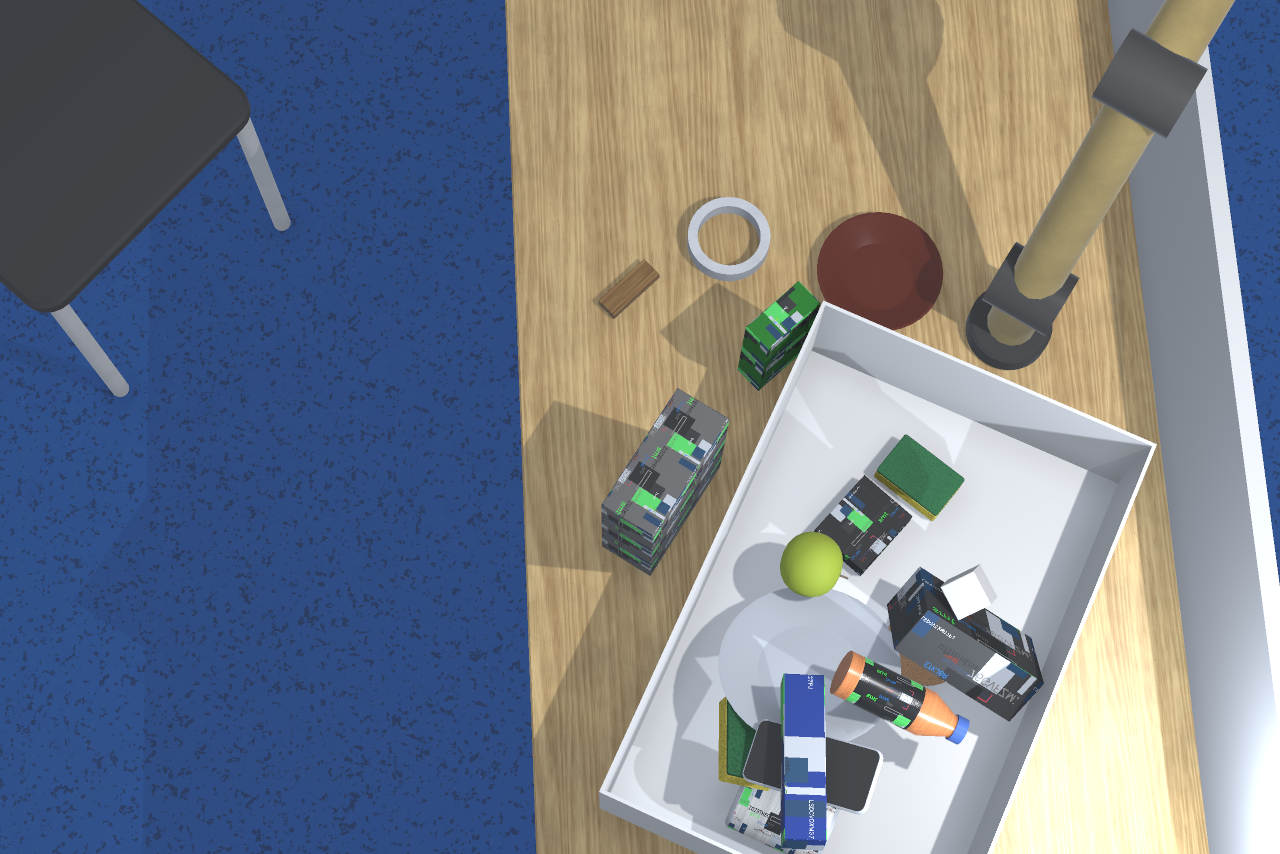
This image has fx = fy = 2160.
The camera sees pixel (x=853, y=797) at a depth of 2.26 meters.
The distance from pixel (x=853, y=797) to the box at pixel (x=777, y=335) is 0.52 meters.
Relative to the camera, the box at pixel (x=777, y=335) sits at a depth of 2.41 meters.
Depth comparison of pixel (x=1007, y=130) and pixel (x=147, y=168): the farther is pixel (x=147, y=168).
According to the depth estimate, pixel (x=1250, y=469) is 2.23 meters from the camera.
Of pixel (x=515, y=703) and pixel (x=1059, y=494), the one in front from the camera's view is pixel (x=1059, y=494).
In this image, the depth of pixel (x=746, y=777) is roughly 2.32 meters.
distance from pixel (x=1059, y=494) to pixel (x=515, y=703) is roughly 1.13 meters
